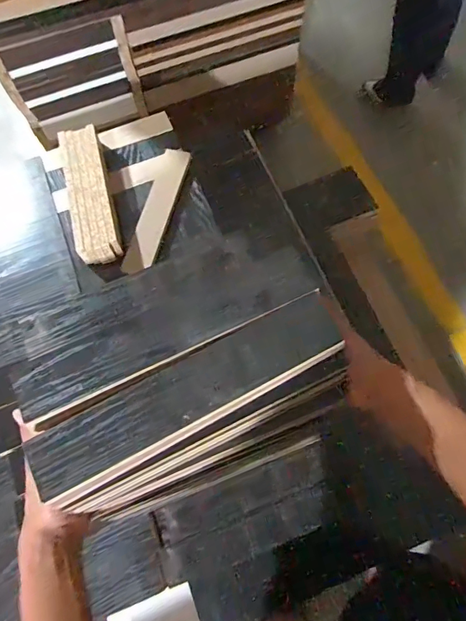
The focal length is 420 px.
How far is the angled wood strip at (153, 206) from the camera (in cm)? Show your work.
Edges: (180, 150), (134, 274)
True size ≈ 27.6 cm
Apparent size = √((180 - 134)² + (274 - 150)²) = 132 px
Distance = focal length · true size / apparent size = 420 · 27.6 / 132 = 87.8 cm
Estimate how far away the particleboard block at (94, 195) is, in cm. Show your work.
Edges: (77, 129), (101, 264)
True size ≈ 27.7 cm
Apparent size = √((101 - 77)² + (264 - 129)²) = 137 px
Distance = focal length · true size / apparent size = 420 · 27.7 / 137 = 84.9 cm
